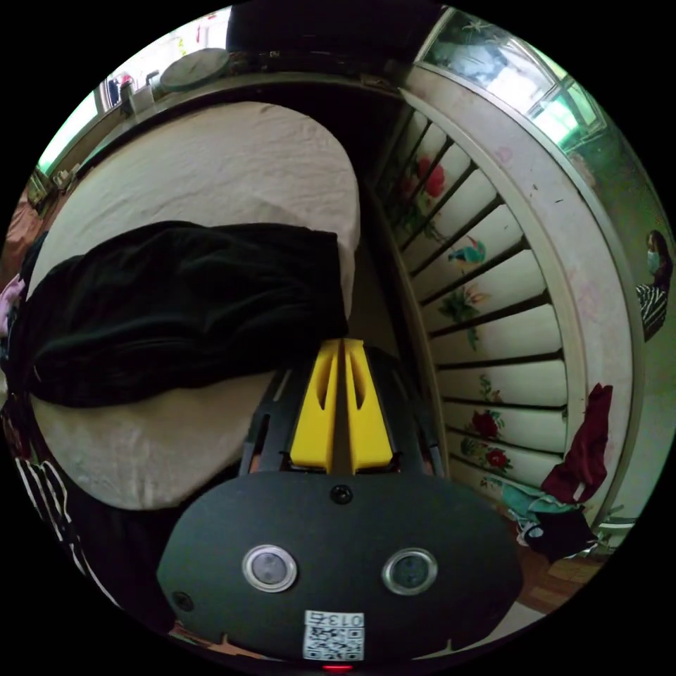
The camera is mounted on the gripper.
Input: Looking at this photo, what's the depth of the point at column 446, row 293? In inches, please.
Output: I'd estimate 24.0 in.
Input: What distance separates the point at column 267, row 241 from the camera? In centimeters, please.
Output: 20.9 cm.
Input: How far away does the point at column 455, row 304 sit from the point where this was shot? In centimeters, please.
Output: Depth: 57.6 cm.
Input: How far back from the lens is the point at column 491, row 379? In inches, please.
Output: Looks like 18.9 in.
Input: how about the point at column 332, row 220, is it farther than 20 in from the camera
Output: no
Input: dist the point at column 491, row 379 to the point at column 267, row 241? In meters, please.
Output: I get 0.649 m.
